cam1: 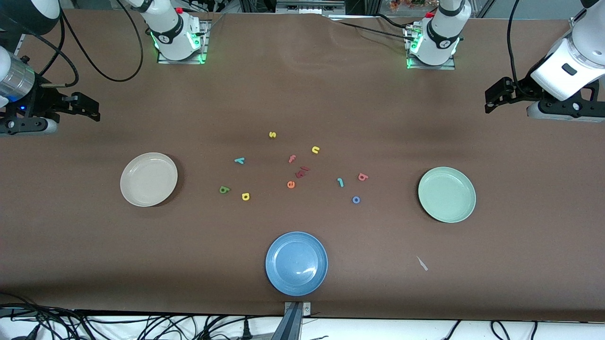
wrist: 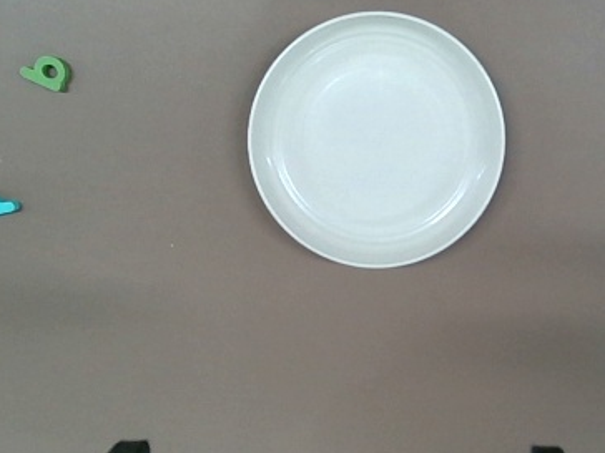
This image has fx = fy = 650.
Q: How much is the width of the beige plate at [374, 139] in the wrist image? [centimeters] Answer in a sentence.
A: The breadth of the beige plate at [374, 139] in the wrist image is about 20.0 cm.
